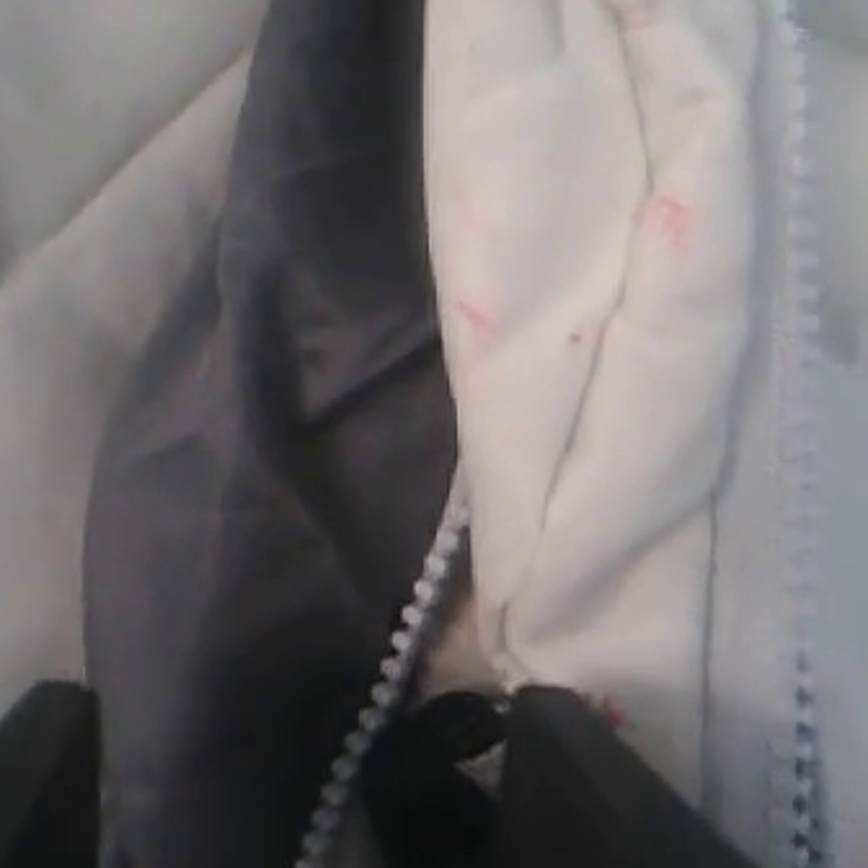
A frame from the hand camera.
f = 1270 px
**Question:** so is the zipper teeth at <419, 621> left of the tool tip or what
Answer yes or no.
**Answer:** no

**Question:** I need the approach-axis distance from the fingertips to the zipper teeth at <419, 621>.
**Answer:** The fingertips would come level with the zipper teeth at <419, 621> after a forward move of 0.027 m.

